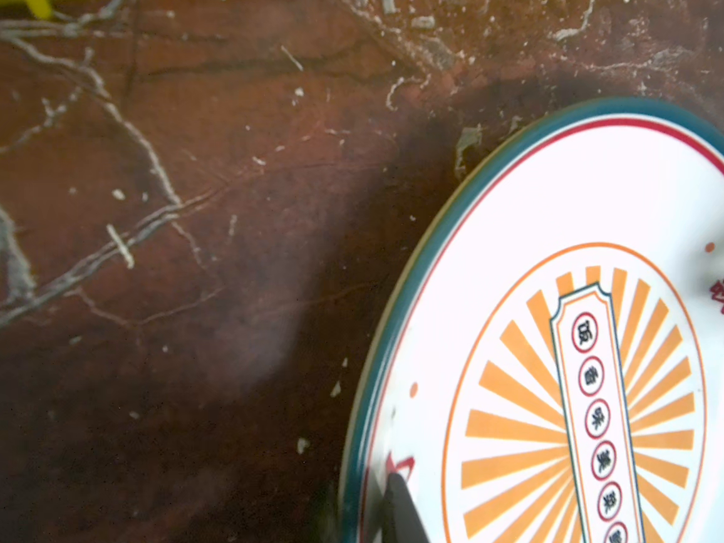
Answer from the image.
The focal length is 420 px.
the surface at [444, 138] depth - 4.8 in.
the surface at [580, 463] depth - 5.5 in.
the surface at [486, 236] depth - 4.5 in.
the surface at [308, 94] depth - 4.1 in.
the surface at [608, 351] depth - 5.7 in.
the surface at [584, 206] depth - 5.0 in.
